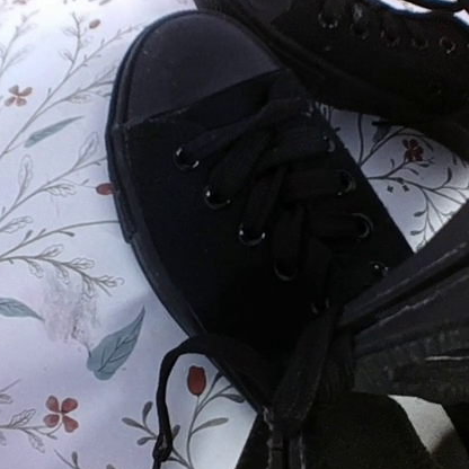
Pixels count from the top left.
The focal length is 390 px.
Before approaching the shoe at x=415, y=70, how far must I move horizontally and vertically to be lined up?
right: 6.3 centimetres, up: 8.2 centimetres
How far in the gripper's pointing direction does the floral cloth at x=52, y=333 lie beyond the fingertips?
3.1 centimetres
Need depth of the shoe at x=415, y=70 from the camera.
17.0 centimetres
